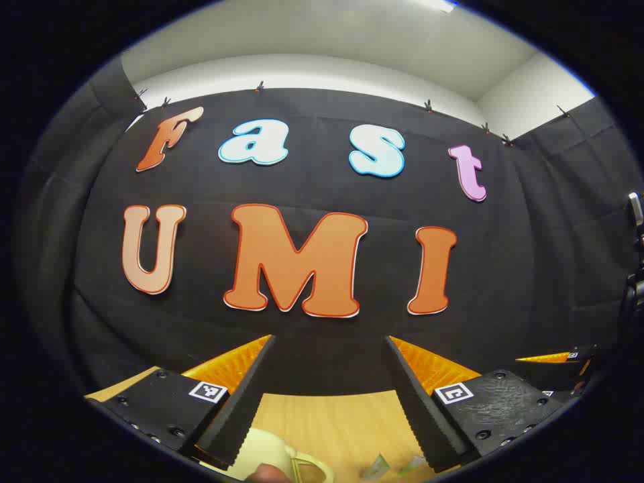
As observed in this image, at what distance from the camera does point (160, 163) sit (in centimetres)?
59.4

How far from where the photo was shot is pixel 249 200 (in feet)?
1.923

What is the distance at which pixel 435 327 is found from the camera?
1.885ft

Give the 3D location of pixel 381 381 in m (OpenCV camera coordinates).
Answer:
(0.199, 0.553, 0.568)

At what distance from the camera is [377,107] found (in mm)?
649

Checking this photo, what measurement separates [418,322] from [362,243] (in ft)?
1.114

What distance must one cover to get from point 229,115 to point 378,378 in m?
1.205

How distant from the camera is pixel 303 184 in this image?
0.598 m

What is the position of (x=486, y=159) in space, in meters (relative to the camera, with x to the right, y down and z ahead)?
(0.682, -0.394, 0.629)

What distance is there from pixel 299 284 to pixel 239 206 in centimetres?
30.5

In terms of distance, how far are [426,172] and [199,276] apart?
798mm

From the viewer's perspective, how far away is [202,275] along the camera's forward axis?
541 millimetres

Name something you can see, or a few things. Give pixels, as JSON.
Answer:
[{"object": "cream suitcase", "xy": [268, 453]}, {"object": "wooden table", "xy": [333, 420]}]

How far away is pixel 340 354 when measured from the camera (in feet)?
1.862

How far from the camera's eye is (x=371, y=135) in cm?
62.6
